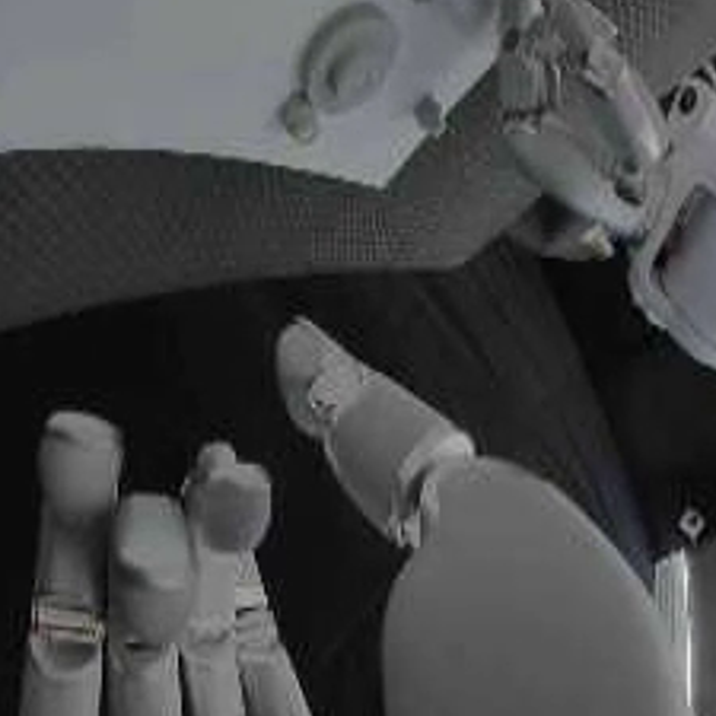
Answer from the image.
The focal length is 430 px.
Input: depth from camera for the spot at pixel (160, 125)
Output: approximately 0.21 m
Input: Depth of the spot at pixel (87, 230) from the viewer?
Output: approximately 0.23 m
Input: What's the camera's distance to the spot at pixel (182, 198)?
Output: approximately 0.27 m
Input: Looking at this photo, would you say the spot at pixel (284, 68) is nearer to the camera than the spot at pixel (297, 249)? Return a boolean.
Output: true
